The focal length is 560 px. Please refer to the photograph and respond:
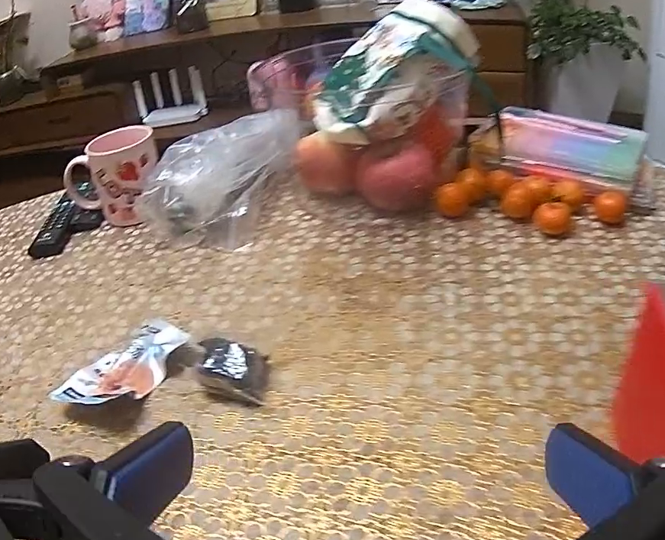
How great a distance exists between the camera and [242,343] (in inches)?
17.53

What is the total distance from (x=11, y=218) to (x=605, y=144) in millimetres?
774

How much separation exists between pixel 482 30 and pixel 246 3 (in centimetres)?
85.8

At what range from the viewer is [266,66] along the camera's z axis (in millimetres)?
597

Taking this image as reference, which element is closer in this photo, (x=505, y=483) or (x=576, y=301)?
(x=505, y=483)

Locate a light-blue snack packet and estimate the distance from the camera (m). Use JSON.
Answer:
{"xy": [121, 372], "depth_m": 0.409}

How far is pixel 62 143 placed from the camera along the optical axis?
1952mm

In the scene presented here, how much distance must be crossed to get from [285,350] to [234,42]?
1.68m

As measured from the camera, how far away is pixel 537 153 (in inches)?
22.10

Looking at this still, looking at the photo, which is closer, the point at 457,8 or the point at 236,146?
the point at 236,146

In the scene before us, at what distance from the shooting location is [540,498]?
294 millimetres

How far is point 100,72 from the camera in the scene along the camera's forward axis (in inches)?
74.62

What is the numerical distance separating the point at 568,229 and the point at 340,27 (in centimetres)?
129.0

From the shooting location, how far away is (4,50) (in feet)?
6.44

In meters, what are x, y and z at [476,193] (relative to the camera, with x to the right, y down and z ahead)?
(0.145, -0.079, 0.565)

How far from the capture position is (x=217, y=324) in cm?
46.7

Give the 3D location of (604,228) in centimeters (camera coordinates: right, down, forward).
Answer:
(26.9, -4.3, 52.1)

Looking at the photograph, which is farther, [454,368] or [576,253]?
[576,253]
